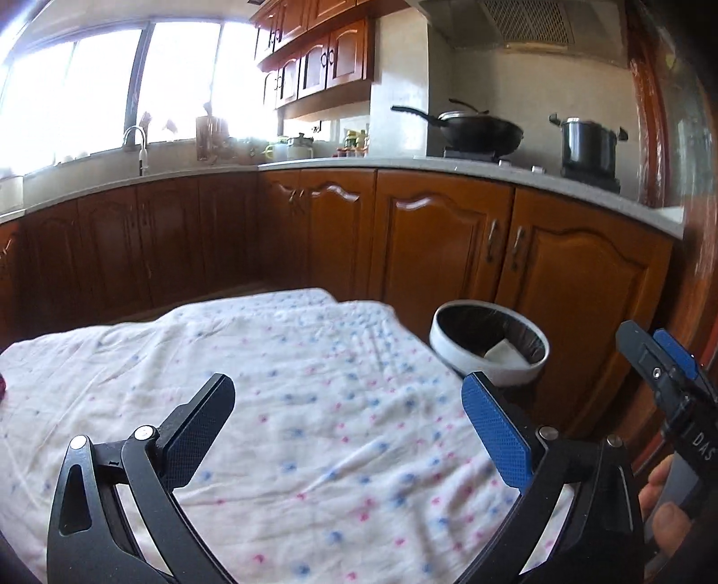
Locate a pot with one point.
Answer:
(588,143)

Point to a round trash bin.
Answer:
(488, 354)

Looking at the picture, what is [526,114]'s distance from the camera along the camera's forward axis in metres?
0.789

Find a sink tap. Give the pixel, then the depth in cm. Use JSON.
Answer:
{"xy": [143, 155], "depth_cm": 121.6}

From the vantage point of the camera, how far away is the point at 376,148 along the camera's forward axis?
1.149 meters

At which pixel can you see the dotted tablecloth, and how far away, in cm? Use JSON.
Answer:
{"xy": [291, 404], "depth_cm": 27.7}

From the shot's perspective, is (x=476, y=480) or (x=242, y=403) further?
(x=242, y=403)

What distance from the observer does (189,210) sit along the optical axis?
124.5cm

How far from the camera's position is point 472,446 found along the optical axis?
22.1cm

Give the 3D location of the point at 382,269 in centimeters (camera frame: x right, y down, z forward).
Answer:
(12.5, -8.5, 92.9)

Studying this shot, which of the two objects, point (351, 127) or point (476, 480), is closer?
point (476, 480)

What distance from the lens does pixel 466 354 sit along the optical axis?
32.0 centimetres

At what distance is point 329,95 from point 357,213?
97.4cm

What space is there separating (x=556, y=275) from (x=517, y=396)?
383mm

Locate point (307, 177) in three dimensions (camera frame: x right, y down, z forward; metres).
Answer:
(-0.163, -0.502, 1.101)

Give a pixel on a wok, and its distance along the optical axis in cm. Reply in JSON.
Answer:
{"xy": [475, 130], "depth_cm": 70.7}

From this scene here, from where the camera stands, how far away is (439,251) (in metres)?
0.746

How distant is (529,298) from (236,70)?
96.35 inches

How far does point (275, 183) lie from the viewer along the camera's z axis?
130.5 centimetres

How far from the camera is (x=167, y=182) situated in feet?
3.630

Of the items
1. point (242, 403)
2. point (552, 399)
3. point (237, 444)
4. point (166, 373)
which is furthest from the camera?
point (552, 399)

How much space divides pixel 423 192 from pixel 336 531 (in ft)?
2.552
